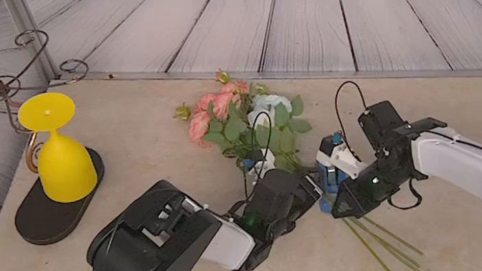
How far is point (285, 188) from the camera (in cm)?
79.1
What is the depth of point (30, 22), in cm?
113.9
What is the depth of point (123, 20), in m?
1.16
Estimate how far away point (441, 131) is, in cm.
72.3
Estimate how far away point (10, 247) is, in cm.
95.8
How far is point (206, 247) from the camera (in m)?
0.58
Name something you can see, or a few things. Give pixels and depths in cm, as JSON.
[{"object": "curly metal wire stand", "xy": [31, 44], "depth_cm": 117.6}, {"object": "yellow plastic goblet", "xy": [68, 176], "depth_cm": 78.3}, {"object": "black oval tray", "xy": [36, 217], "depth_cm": 97.3}]
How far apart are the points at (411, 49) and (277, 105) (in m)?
0.39
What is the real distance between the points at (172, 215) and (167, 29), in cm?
65.9
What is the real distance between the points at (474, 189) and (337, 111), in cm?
32.7
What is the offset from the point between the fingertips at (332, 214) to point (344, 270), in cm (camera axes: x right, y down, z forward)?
1.9, 9.9, -1.3
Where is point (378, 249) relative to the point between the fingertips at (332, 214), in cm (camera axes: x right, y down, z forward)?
7.3, 5.0, -5.2
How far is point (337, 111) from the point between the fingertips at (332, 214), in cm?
19.1
